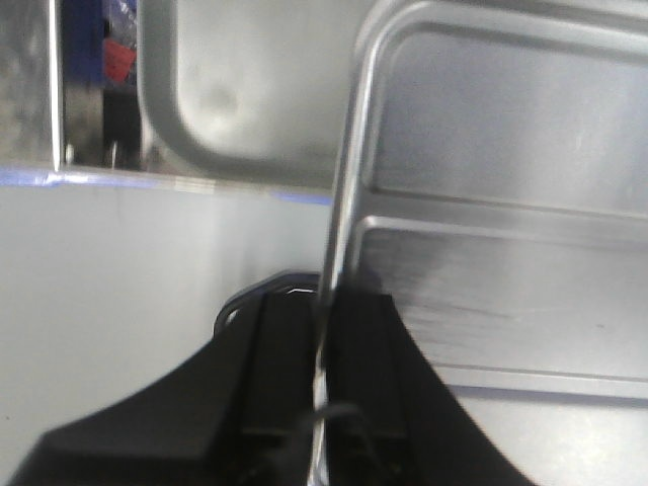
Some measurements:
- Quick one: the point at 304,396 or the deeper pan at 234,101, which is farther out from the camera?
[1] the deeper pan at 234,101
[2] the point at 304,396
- [1]
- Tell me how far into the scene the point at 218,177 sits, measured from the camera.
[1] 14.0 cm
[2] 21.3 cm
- [2]
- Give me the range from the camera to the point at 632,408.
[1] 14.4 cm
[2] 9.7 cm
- [1]
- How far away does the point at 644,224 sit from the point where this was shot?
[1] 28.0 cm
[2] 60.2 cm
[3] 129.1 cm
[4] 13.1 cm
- [4]
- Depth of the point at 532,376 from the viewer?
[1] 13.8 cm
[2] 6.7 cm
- [1]
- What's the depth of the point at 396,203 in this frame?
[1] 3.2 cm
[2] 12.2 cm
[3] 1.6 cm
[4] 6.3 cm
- [2]
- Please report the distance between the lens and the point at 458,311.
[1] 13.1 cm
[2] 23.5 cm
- [1]
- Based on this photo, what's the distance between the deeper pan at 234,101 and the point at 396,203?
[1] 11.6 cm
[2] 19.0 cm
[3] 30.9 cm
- [1]
